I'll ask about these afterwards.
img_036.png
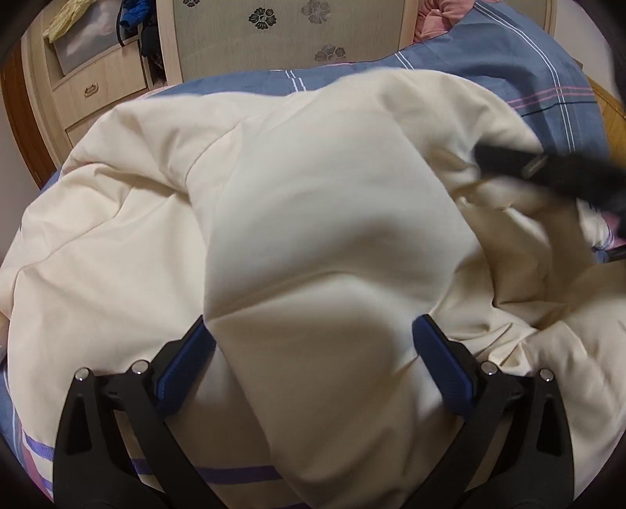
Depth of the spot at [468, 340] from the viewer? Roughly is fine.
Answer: 94 millimeters
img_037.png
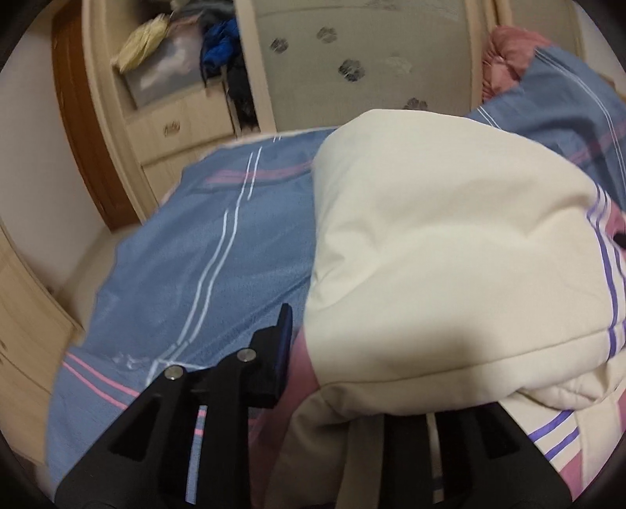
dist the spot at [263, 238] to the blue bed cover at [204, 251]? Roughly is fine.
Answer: 70 millimeters
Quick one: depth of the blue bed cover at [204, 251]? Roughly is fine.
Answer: 246 millimeters
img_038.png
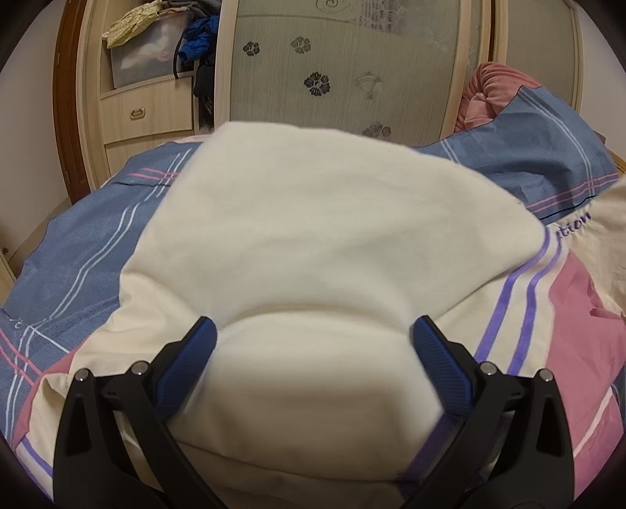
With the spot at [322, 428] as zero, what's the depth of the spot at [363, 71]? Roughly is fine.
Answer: 483 millimeters
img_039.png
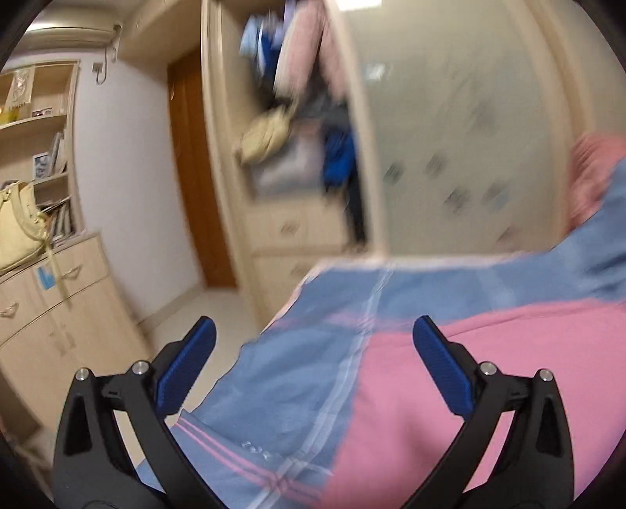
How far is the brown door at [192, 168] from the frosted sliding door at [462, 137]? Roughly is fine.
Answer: 1707 millimeters
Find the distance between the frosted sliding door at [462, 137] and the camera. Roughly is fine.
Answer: 596 millimeters
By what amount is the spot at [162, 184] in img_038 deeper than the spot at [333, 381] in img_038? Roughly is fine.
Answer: 207 millimeters
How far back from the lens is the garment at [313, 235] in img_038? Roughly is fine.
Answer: 125 millimeters
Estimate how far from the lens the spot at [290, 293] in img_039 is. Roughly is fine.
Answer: 1108 millimeters
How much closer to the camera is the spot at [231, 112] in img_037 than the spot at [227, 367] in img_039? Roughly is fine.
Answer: 349 millimeters
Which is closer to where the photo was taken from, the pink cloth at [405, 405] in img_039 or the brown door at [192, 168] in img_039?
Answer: The pink cloth
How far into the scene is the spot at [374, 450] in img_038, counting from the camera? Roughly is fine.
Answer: 73 millimeters
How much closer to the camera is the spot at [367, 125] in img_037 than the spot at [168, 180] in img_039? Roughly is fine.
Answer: 1428 millimeters
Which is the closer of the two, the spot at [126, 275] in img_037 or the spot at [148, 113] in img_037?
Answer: The spot at [126, 275] in img_037
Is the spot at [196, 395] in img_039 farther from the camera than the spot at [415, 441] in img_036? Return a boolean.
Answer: True
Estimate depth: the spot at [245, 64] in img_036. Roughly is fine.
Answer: 537 millimeters
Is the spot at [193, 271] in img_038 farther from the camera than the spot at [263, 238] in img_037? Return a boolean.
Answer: False
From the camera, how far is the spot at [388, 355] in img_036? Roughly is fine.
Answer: 93 millimeters
